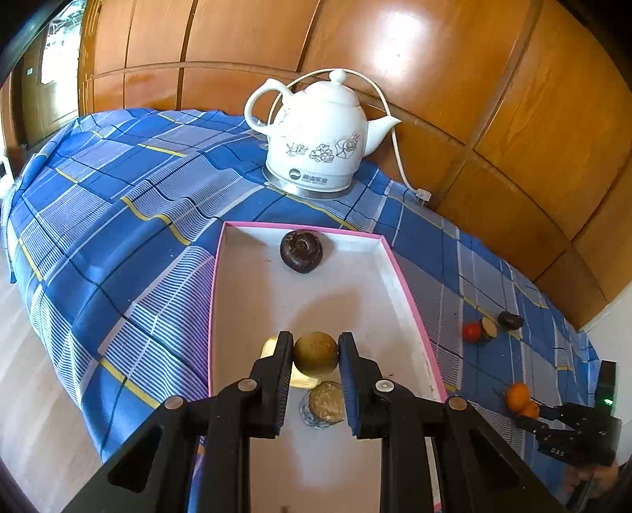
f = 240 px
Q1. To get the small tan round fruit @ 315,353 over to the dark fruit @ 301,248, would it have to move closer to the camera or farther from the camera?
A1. farther

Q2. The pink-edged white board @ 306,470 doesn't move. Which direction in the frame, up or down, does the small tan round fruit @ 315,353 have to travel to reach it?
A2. down

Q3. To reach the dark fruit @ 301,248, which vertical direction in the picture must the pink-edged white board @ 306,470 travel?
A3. up

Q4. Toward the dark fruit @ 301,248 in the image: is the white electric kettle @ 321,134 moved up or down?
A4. down

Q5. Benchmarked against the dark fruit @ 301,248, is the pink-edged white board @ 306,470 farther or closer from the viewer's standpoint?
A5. closer

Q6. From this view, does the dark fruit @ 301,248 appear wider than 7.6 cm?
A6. No.

